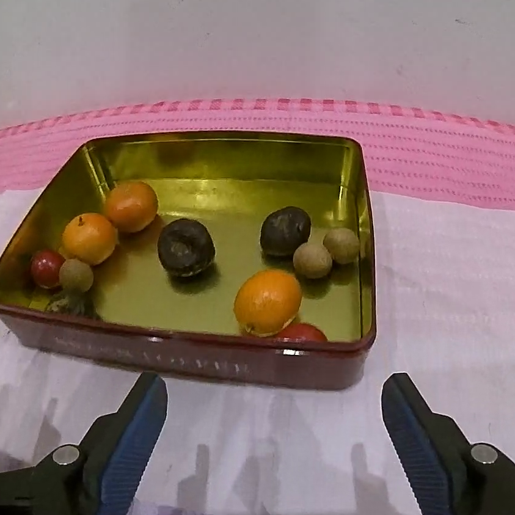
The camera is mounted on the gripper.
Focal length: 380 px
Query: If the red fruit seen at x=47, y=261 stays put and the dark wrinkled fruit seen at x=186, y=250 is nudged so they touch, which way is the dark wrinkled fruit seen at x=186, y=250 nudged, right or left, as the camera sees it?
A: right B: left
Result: B
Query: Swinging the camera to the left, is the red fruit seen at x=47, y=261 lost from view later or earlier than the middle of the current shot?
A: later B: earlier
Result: A
